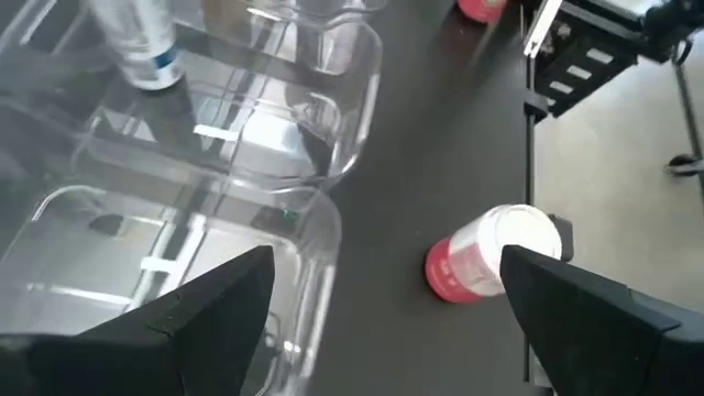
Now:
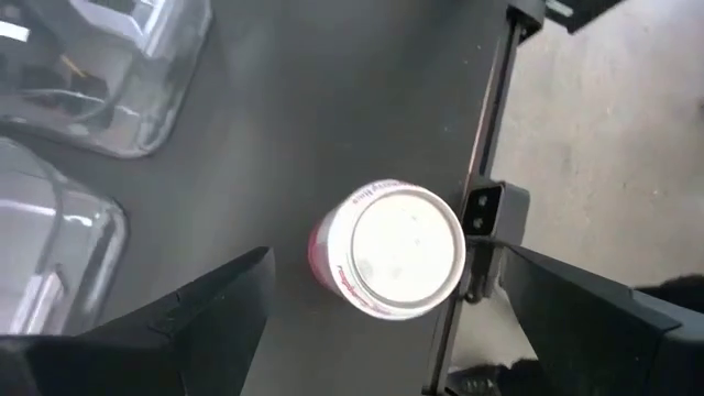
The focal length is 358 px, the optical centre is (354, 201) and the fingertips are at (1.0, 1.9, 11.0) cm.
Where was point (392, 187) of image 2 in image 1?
[508, 207]
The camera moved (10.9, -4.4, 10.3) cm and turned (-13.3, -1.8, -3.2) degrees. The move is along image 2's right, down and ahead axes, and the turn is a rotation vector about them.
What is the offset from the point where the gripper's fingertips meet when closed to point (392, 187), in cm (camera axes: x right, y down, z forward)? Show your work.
In image 1: (508, 207)
Lens distortion: small
Without the rotation = (508, 207) rotated by (13.3, 1.8, 3.2) degrees = (527, 132)
Disparity in x = 527 − 392 = 135 px
Pixels from centre = 527 − 354 = 173 px
Depth = (focal length × move right − pixels from centre × move ahead) ÷ disparity = (358 × 10.9 − 173 × 10.3) ÷ 135 = (3902.2 − 1781.9) ÷ 135 = 2120.3 ÷ 135 = 15.7 cm
Right of the camera = (x − centre x) × depth ÷ focal length = (392 − 354) × 15.7 ÷ 358 = 1.7 cm
Down from the camera = (y − centre y) × depth ÷ focal length = (187 − 201) × 15.7 ÷ 358 = -0.6 cm
From the fingertips = (right, down, depth) − fingertips = (1.7, -0.6, 15.7) − (1.0, 1.9, 11.0) = (0.7, -2.5, 4.7) cm
Would the fingertips close on that exact spot? no
